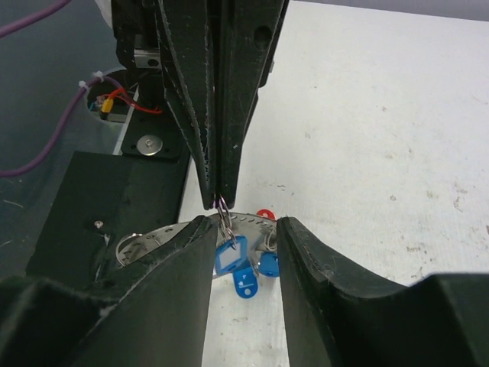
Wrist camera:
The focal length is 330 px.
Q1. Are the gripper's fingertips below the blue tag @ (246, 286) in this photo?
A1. no

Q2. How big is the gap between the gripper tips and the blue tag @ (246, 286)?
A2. 7.5 inches

